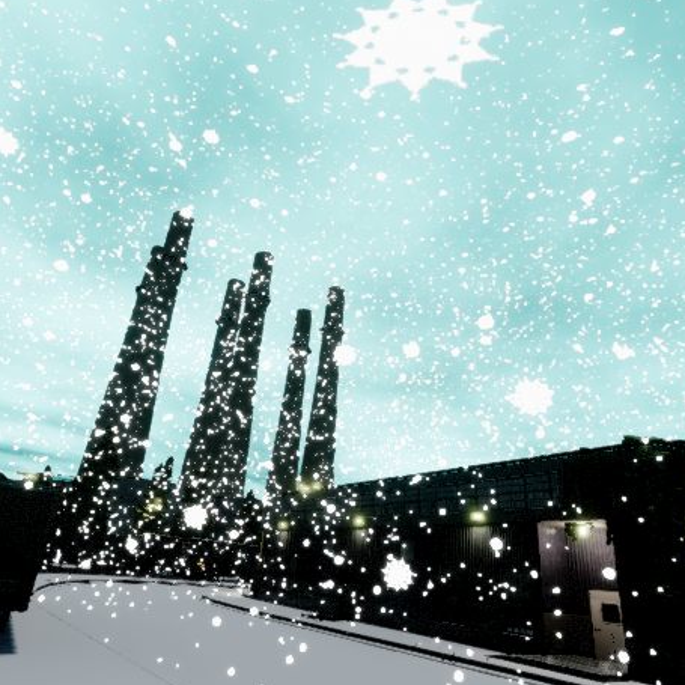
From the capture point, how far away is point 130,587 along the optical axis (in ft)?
126

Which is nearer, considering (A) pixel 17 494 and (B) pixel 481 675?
(A) pixel 17 494

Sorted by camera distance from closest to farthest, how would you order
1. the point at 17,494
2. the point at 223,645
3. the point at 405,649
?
1. the point at 17,494
2. the point at 223,645
3. the point at 405,649

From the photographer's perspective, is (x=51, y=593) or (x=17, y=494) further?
(x=51, y=593)

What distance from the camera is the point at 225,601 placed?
30.5m

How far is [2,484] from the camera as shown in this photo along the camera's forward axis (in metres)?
11.2

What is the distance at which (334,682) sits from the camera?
11.9 metres

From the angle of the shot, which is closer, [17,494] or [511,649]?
[17,494]

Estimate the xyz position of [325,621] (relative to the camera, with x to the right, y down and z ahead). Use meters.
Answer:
(-0.91, 15.12, 24.75)

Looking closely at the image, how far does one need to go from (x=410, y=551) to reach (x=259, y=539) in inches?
680

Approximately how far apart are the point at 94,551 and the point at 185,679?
2107 inches

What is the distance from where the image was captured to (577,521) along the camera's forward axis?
725 inches

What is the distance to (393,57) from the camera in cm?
52

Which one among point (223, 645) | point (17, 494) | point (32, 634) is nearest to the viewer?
point (17, 494)

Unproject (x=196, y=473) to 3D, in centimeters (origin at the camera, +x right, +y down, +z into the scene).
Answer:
(-2273, 2083, 7304)

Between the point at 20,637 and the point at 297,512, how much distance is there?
79.4 feet

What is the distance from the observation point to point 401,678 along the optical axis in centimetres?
1330

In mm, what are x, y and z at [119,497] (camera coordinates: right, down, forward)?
(-34017, 24096, 71223)

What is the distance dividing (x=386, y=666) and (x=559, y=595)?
8680 millimetres

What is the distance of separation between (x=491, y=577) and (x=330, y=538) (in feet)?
42.0

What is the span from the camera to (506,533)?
68.4ft

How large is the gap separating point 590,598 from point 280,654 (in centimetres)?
1288

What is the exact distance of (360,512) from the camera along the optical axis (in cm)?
2949
